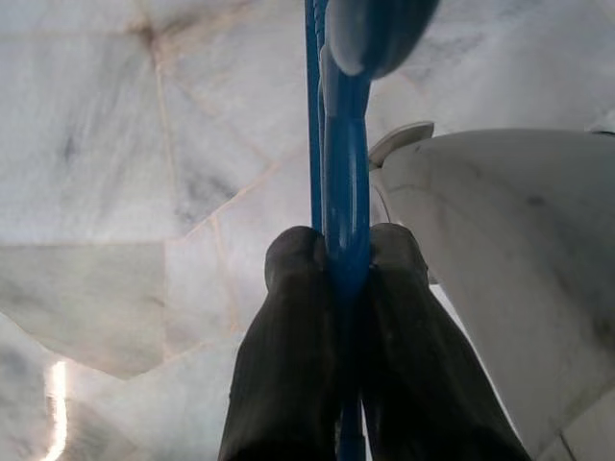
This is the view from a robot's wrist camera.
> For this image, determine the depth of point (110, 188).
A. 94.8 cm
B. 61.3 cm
B
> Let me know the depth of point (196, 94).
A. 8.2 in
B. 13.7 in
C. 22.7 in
C
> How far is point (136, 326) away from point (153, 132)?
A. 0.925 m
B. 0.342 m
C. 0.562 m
B
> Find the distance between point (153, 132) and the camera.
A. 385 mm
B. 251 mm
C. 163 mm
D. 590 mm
D
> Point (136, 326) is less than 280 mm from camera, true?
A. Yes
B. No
B
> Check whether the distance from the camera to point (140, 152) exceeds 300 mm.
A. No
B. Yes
B
